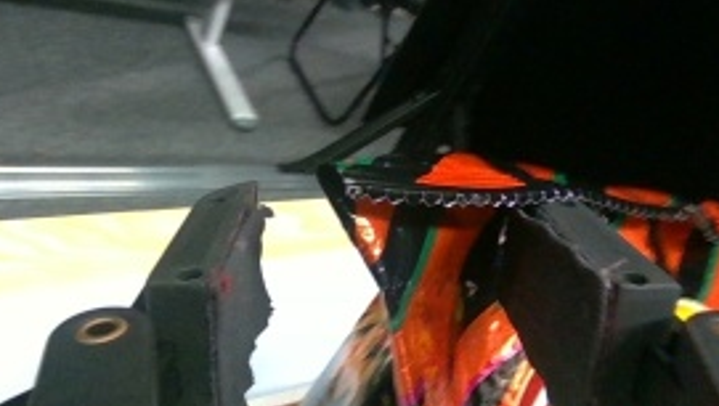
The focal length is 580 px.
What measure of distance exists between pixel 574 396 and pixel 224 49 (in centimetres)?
178.4

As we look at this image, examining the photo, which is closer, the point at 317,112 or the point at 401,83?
the point at 401,83

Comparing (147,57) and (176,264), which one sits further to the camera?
(147,57)

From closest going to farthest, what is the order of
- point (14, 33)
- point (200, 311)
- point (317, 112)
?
point (200, 311) → point (14, 33) → point (317, 112)

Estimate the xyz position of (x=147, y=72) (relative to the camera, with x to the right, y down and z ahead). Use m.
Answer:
(-0.557, -0.341, 1.483)

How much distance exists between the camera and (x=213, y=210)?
3.73 inches

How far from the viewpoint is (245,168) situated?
4.542 ft

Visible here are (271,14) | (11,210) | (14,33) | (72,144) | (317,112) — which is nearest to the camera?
(11,210)

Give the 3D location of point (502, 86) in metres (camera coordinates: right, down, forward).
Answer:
(0.338, -0.276, 1.384)

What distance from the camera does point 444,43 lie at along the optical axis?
1392mm

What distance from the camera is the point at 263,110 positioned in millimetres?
1599

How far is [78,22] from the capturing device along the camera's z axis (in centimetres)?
150.4

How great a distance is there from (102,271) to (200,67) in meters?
1.418

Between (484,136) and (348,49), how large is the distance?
854 millimetres

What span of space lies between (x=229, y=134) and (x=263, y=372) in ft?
3.986

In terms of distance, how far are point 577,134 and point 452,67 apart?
1.092 ft

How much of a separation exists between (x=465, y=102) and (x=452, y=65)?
0.097 m

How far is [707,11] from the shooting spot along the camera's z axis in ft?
3.559

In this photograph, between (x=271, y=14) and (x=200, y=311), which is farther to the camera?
(x=271, y=14)

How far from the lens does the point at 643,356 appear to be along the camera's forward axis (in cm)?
7.8

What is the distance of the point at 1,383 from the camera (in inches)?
8.92

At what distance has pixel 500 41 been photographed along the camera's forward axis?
4.383ft

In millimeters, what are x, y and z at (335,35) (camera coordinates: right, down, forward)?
(-90, -618, 2134)
